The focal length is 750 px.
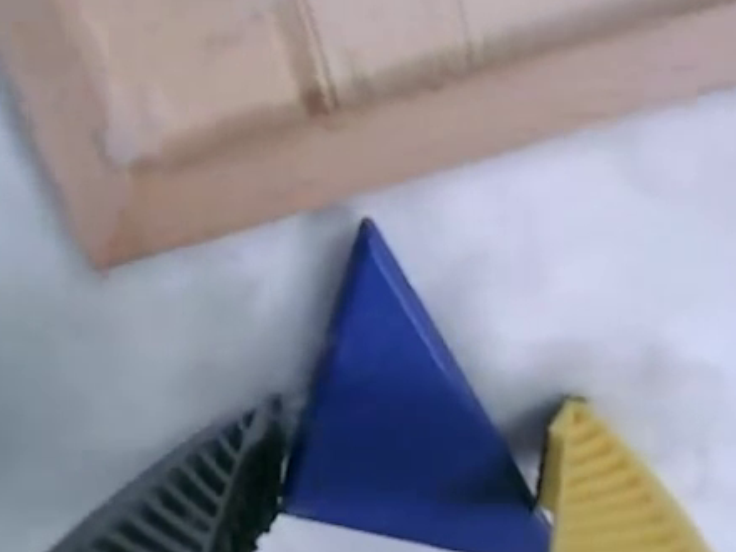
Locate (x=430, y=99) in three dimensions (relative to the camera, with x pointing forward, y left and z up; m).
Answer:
(0.100, -0.008, 0.023)

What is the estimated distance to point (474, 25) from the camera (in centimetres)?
9.8

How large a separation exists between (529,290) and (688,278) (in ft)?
0.074

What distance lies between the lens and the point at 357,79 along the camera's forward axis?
0.328 feet

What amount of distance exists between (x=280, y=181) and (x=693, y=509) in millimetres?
87

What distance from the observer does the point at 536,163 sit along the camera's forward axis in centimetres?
10.4

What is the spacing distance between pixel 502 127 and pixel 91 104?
5.5 centimetres

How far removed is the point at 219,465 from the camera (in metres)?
0.108

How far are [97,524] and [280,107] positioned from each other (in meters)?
0.059

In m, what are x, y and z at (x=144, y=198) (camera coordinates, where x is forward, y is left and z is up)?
(0.104, 0.031, 0.011)

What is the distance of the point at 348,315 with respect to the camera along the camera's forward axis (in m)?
0.110

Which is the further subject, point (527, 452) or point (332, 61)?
point (527, 452)

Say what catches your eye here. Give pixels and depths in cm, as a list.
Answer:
- navy triangle [400, 407]: 11.4 cm

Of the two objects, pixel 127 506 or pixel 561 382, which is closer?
pixel 127 506

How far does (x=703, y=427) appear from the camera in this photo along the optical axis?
12.1 cm

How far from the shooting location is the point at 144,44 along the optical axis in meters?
0.098

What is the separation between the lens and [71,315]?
0.110 metres
